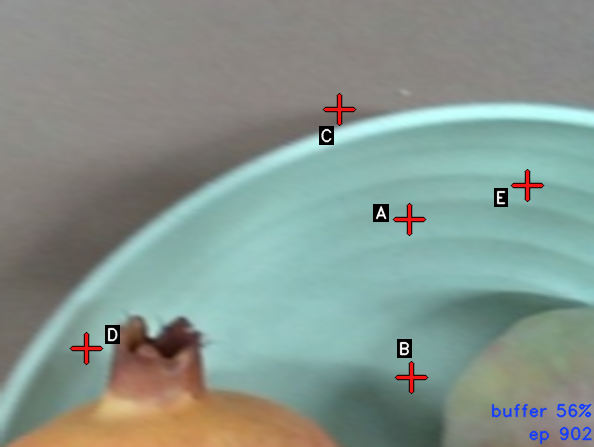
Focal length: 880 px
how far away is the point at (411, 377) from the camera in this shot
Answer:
20.7 centimetres.
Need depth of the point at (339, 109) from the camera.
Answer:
20.2 centimetres.
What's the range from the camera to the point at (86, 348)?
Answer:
18.1 centimetres.
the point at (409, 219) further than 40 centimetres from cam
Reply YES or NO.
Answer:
NO.
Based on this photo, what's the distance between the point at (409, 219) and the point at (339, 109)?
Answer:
3.0 centimetres.
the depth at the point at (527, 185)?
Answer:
19.5 centimetres.
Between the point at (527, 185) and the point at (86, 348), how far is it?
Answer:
10.1 centimetres.
